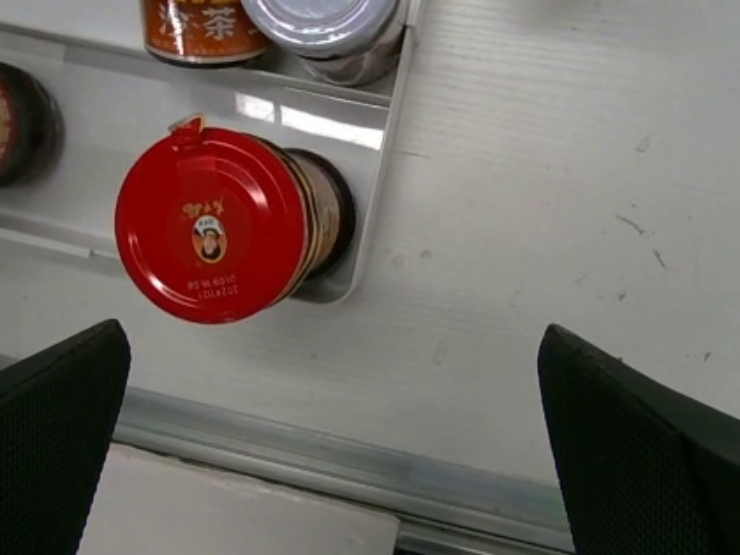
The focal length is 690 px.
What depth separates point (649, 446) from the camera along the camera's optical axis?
3.71 inches

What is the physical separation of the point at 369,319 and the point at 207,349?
92 millimetres

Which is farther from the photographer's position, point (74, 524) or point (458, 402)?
point (458, 402)

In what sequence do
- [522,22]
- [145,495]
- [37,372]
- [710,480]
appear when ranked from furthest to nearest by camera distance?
[145,495] > [522,22] > [37,372] > [710,480]

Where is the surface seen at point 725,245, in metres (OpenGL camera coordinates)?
(0.173, 0.016, -0.337)

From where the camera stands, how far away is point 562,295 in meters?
0.350

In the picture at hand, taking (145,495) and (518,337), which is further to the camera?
(145,495)

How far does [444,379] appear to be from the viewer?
364mm

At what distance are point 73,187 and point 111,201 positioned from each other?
0.078 ft

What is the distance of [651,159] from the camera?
1.104ft

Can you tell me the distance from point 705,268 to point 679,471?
0.284 meters

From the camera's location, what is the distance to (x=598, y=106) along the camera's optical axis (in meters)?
0.337

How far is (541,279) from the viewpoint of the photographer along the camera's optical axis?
35.0 cm

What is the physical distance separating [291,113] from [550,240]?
5.77 inches

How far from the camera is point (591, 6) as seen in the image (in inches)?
13.07

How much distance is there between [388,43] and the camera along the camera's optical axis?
293 mm

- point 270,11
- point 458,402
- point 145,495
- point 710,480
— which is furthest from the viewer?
point 145,495

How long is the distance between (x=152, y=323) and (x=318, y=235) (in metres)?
0.171

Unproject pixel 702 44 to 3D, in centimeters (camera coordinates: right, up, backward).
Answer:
(15.9, 11.1, -32.7)

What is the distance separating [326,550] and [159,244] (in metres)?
0.225

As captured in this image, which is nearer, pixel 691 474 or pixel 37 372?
pixel 691 474

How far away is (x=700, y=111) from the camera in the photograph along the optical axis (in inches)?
13.03

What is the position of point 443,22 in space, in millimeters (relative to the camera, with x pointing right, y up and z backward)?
(36, 128, -342)
